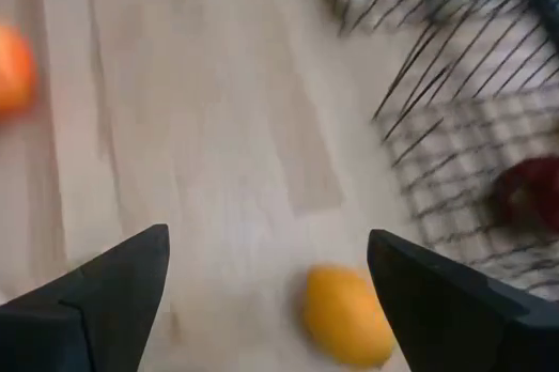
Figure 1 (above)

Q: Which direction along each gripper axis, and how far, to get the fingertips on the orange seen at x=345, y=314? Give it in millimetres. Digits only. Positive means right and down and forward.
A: +60, +109, +90
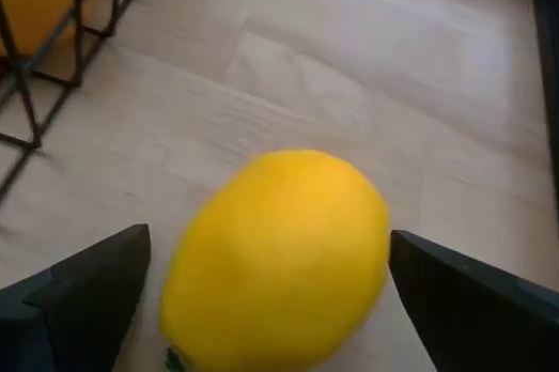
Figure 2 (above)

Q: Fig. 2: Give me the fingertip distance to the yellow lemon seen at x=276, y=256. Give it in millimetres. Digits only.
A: 39
